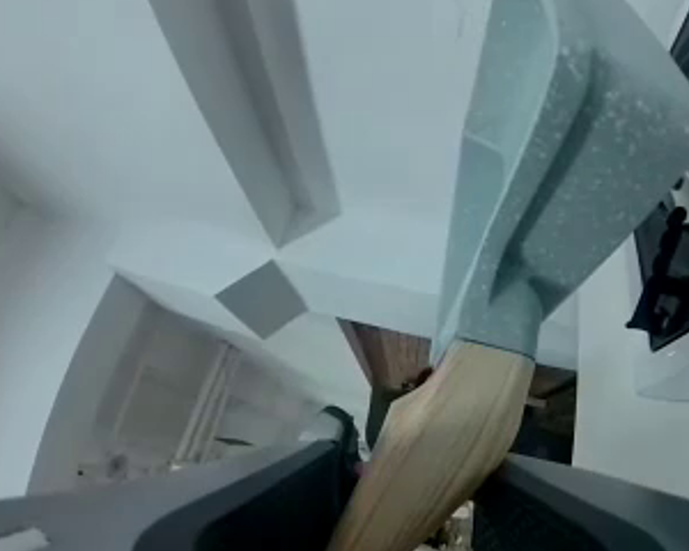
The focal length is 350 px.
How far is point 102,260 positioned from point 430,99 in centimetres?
125.7

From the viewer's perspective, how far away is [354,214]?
3.330ft

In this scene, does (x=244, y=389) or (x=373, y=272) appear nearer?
(x=373, y=272)

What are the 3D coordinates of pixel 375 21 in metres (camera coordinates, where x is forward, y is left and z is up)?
(0.505, -0.036, 0.421)

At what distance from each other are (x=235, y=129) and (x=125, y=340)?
102.3cm

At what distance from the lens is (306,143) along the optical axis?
2.678 ft

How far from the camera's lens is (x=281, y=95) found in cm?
70.8

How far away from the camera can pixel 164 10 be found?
0.443 m

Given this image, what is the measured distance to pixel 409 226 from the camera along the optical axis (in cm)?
97.0

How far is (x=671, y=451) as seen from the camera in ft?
0.625

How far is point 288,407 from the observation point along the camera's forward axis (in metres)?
4.911

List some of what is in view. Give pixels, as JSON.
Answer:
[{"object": "pan", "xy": [559, 143]}]

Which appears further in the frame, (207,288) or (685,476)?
(207,288)

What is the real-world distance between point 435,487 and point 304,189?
38.24 inches

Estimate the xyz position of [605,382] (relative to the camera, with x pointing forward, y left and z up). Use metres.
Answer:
(0.342, -0.317, -0.134)

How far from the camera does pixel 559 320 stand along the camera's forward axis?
776mm

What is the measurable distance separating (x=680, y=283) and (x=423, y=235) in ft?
2.642

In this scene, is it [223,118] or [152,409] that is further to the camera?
[152,409]
